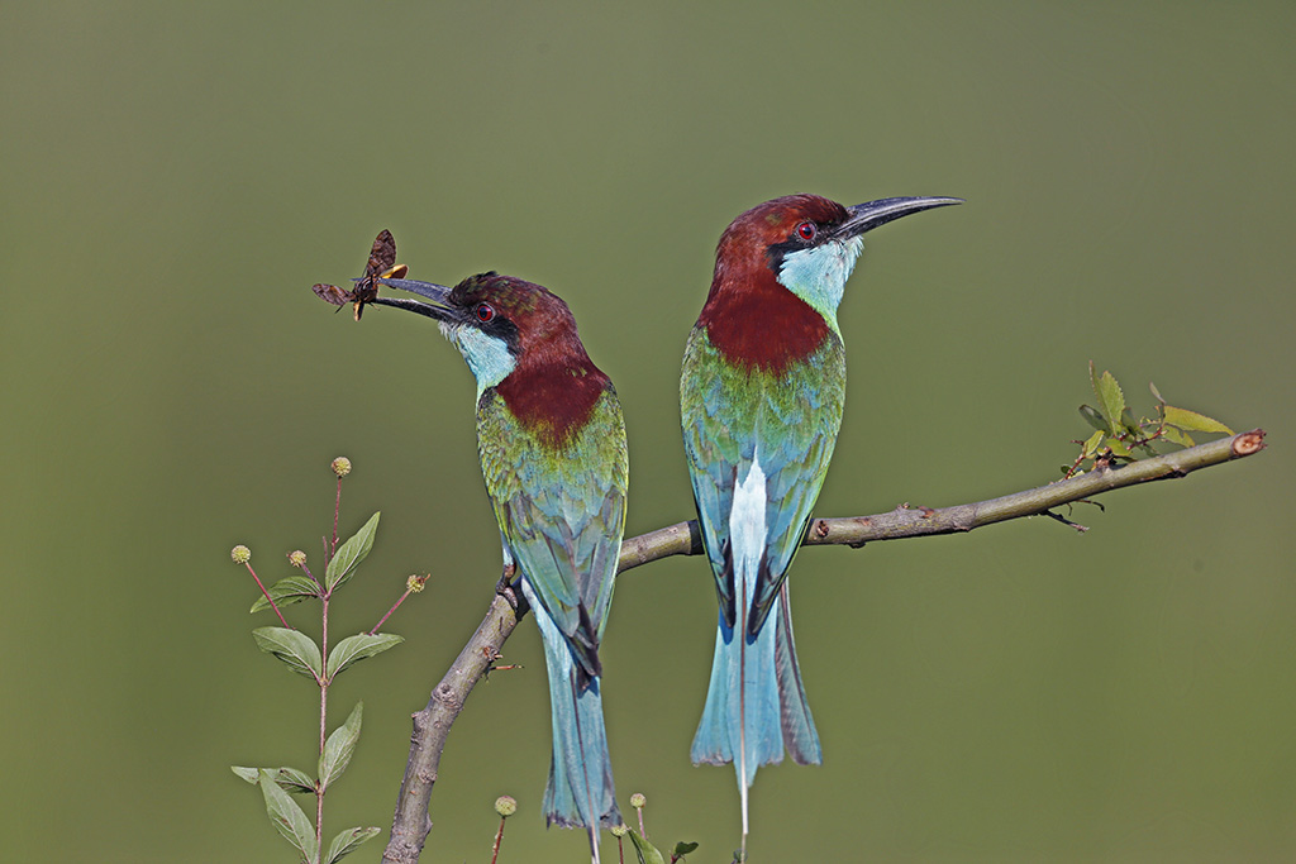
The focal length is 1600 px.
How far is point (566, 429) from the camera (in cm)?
58.2
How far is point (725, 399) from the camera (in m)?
0.576
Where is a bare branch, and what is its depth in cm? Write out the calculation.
Location: (962, 511)
Opposite edges: (619, 563), (1262, 444)
Apparent span = sqrt((1262 - 619)**2 + (563 - 444)**2) = 654 px
Physical span ~ 21.0 cm
Depth = focal length * physical span / apparent span = 1600 * 21.0 / 654 = 51.4 cm
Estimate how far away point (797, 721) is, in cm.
53.4
